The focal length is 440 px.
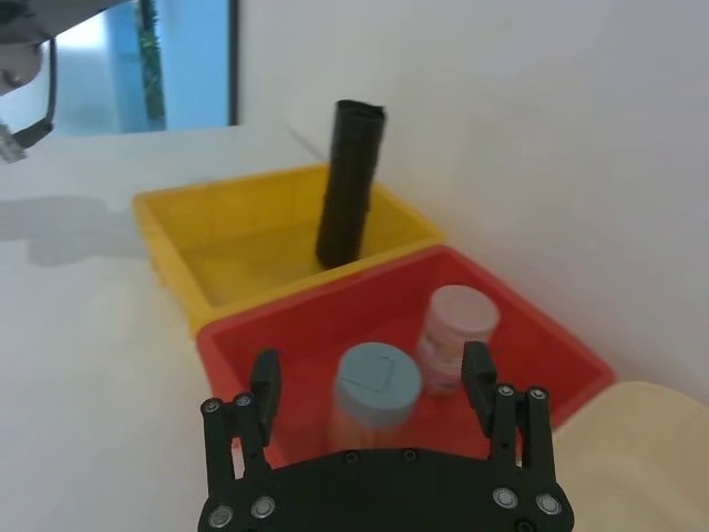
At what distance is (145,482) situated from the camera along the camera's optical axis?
266 millimetres

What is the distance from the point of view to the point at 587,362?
0.302 meters

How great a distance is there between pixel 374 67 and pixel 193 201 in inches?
10.40

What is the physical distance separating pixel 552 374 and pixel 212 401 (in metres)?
0.266

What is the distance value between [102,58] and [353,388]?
1.970 m

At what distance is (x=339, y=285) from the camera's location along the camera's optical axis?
0.329m

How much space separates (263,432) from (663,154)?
315 mm

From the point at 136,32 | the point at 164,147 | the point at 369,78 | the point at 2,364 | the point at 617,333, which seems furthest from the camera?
the point at 136,32

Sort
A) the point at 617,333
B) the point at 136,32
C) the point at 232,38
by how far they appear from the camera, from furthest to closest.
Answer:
the point at 136,32 → the point at 232,38 → the point at 617,333

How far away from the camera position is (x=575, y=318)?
377 millimetres

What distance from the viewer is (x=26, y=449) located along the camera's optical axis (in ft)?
0.895

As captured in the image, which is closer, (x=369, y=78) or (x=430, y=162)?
(x=430, y=162)

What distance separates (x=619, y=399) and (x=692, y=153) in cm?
16.9

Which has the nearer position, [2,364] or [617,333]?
[2,364]

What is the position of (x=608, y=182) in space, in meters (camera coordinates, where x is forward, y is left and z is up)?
(0.329, -0.192, 0.064)

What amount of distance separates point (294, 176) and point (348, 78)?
0.602 feet

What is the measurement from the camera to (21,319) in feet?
1.124

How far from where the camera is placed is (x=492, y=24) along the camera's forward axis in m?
0.373

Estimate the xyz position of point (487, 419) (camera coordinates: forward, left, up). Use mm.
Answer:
(146, -44, -52)

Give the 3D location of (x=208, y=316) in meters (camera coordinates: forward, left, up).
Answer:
(0.284, 0.097, -0.033)

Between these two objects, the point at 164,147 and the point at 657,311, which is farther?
the point at 164,147

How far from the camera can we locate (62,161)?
1.717 ft

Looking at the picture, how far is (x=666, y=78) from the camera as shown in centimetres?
28.4
